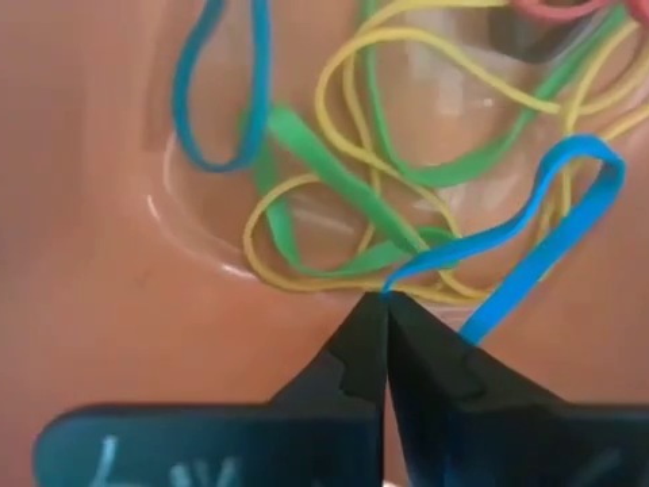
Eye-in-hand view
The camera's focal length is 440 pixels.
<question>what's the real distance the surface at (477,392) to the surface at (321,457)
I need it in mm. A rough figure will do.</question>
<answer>35 millimeters</answer>
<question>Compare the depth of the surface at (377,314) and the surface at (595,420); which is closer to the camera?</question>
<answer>the surface at (595,420)</answer>
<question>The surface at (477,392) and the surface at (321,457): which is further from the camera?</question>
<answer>the surface at (477,392)</answer>
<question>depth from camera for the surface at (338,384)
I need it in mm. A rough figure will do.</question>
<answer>63 millimeters</answer>
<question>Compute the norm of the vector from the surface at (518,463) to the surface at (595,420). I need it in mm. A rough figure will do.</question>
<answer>12 millimeters</answer>
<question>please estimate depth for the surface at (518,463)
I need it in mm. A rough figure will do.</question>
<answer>43 millimeters</answer>
